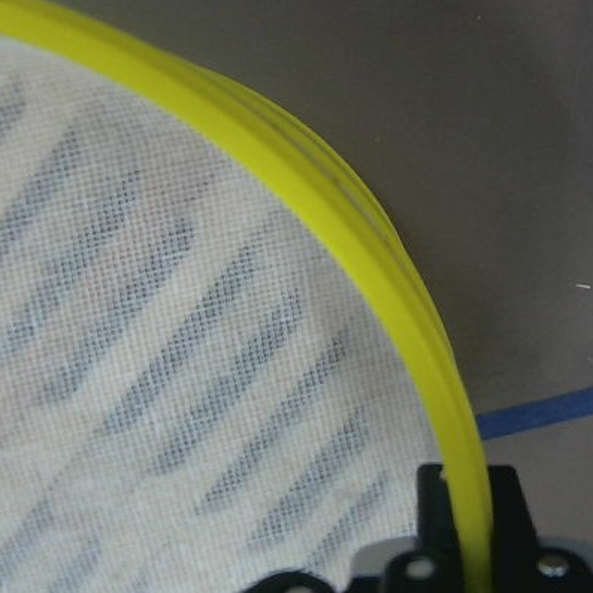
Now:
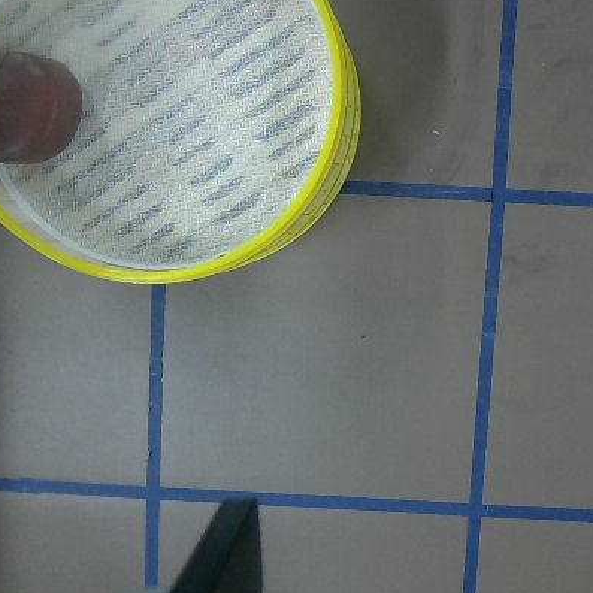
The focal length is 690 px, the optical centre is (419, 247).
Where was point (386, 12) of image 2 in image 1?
[420, 79]
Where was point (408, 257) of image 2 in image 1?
[589, 527]
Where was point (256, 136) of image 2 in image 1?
[244, 547]
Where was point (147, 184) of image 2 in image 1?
out of view
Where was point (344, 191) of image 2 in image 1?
hidden
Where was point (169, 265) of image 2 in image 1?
out of view
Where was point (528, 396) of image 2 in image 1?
out of view
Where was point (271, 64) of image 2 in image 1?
[224, 368]
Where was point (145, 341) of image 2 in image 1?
out of view
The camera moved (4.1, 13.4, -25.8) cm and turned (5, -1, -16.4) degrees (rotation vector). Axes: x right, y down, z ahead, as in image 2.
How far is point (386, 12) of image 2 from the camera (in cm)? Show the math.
Same point in image 1: (420, 79)
Lens distortion: small
Corrected for the turn = (420, 79) rotated by (-5, 1, 16.4) degrees = (470, 149)
Shift in y = 149 - 12 = 137 px
Pixels from centre = 149 - 247 = -98 px
Depth = (focal length * move down - pixels from centre * move ahead) / shift = (690 * 13.4 - (-98) * (-25.8)) / 137 = (9246 - 2528.4) / 137 = 6717.6 / 137 = 49.0 cm
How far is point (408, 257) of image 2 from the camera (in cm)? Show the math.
Same point in image 1: (589, 527)
Lens distortion: small
Corrected for the turn = (589, 527) rotated by (-5, 1, 16.4) degrees = (510, 641)
Shift in y = 641 - 257 = 384 px
Pixels from centre = 641 - 247 = 394 px
Depth = (focal length * move down - pixels from centre * move ahead) / shift = (690 * 13.4 - 394 * (-25.8)) / 384 = (9246 - (-10165.2)) / 384 = 19411.2 / 384 = 50.6 cm
